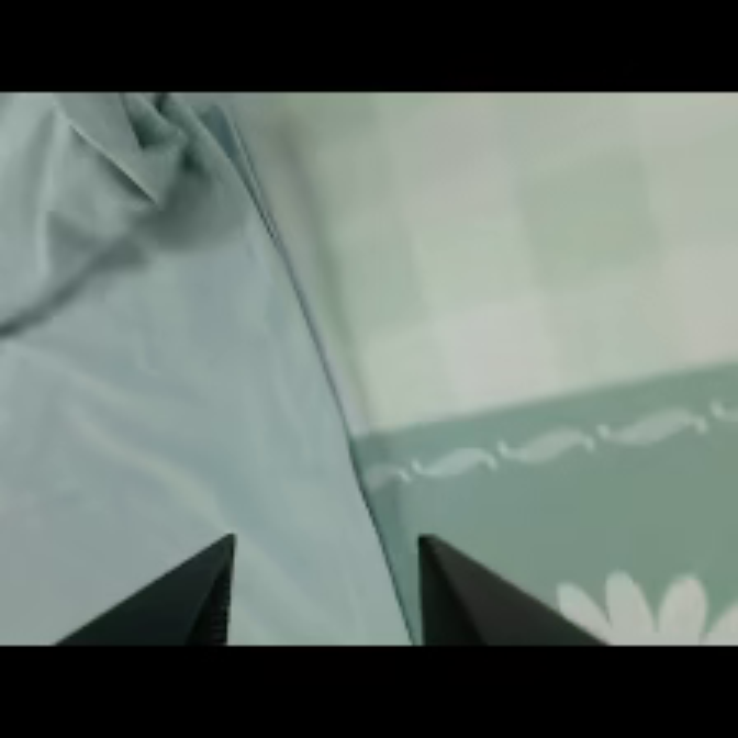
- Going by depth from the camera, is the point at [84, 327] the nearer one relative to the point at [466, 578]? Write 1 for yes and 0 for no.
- 0
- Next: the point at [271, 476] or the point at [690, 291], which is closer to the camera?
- Pretty sure it's the point at [690, 291].
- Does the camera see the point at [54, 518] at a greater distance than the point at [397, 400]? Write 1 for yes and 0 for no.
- 1
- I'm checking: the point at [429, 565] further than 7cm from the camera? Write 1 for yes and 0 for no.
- 1
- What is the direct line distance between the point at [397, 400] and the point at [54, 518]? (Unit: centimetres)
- I'd say 21.1cm.
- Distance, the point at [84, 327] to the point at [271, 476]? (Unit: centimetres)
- ~11.9cm
